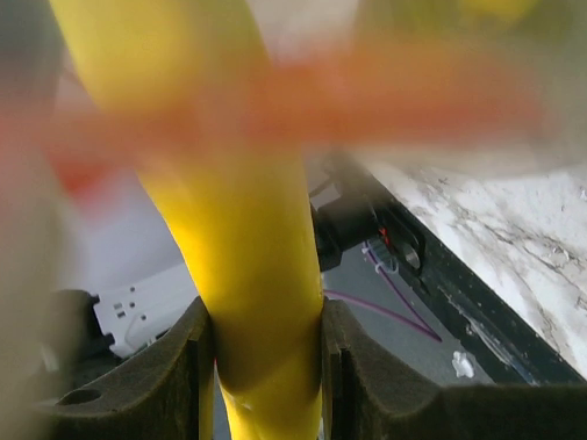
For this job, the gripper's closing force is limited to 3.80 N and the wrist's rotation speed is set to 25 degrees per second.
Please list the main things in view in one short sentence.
The view contains a long yellow object, black gripper jaws, a blurred reddish-orange band, a white marbled surface, a thin purple cable, and black and white equipment.

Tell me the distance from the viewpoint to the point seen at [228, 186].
0.107 meters

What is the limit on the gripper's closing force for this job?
3.80 N

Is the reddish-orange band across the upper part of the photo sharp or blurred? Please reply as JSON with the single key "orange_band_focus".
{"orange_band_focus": "blurred"}

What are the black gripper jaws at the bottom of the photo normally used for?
Grasping and holding objects

